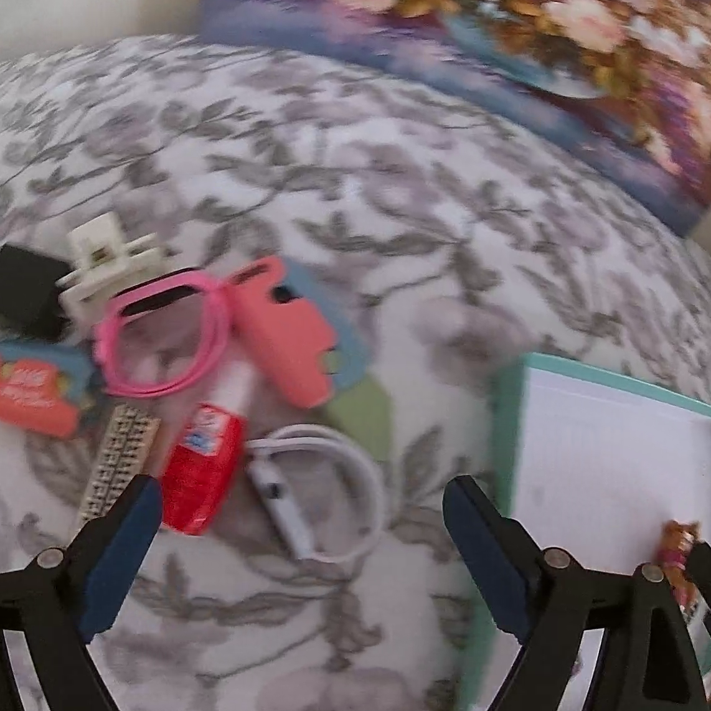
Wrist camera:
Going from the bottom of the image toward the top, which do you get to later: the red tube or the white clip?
the white clip
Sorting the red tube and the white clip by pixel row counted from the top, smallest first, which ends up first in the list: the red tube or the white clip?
the white clip
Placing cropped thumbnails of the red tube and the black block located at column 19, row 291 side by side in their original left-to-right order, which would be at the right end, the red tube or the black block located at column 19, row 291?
the red tube
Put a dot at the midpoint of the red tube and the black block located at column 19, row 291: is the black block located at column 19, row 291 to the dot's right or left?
left
